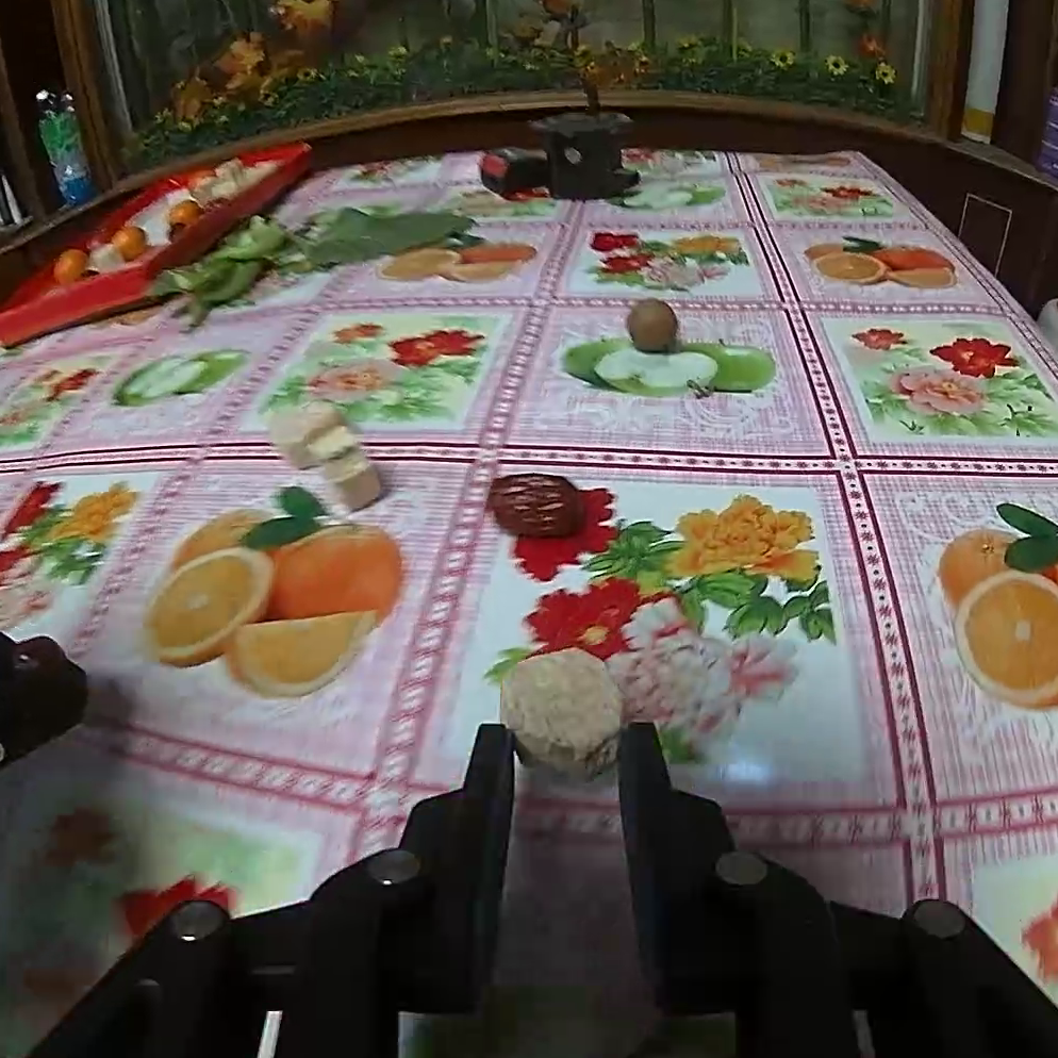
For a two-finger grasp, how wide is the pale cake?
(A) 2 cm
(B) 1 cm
A

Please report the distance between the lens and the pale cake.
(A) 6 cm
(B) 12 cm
B

